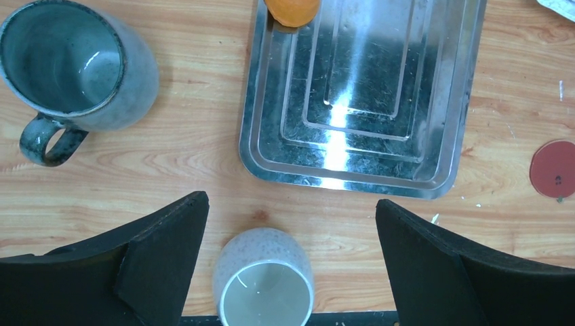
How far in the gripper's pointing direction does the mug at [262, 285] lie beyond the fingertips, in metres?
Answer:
0.023 m in the pointing direction.
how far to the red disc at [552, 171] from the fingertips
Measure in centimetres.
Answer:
Roughly 42.2 cm.
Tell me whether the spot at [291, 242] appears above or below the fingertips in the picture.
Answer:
The spot at [291, 242] appears below the fingertips in the picture.
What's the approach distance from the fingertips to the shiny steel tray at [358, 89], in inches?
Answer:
Close to 7.8 in.
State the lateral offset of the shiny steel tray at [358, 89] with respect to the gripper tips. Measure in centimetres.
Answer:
7.1 cm to the right, roughly.
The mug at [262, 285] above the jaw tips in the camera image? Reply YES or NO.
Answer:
NO.
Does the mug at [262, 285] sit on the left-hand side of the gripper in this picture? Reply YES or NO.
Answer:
YES
